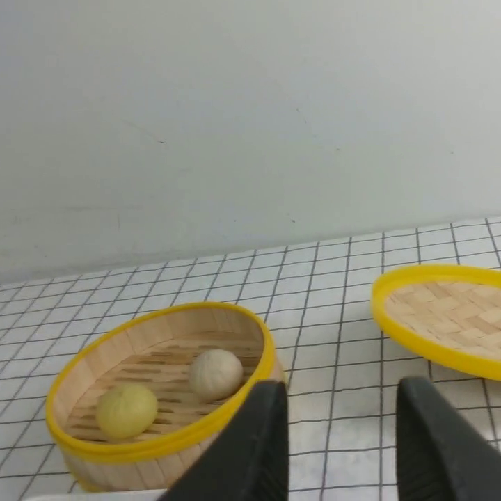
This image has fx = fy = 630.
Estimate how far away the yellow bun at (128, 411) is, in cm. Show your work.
Actual size ≈ 5.5 cm
Opposite edges: (96, 411), (157, 411)
Apparent size = 157 - 96 = 61 px
Depth = focal length · actual size / apparent size = 630 · 5.5 / 61 = 56.8 cm
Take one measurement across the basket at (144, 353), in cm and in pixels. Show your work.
Actual size ≈ 22.6 cm
Opposite edges: (70, 470), (242, 307)
Apparent size = √((242 - 70)² + (470 - 307)²) = 237 px
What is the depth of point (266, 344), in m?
0.601
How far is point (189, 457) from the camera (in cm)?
52.9
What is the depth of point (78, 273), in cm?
101.8
